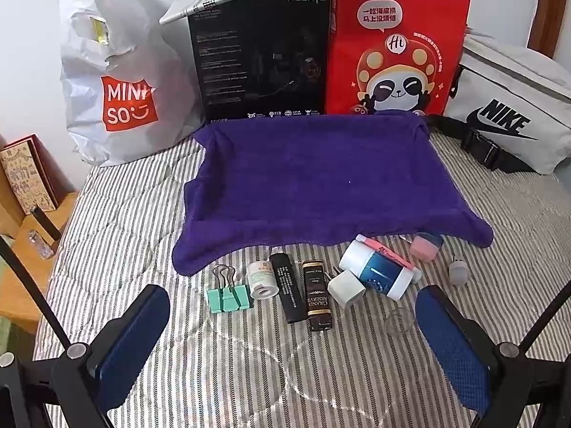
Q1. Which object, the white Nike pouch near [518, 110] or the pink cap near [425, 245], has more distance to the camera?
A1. The white Nike pouch is further away.

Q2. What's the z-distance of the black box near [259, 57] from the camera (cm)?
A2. It's about 41.1cm away.

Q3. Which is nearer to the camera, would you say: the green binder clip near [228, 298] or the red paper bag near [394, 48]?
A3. The green binder clip, it seems.

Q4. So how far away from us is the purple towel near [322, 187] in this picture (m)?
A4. Close to 0.395m.

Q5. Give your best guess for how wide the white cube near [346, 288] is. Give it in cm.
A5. It's about 3.1cm across.

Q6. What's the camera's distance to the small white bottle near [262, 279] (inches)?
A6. That's 11.2in.

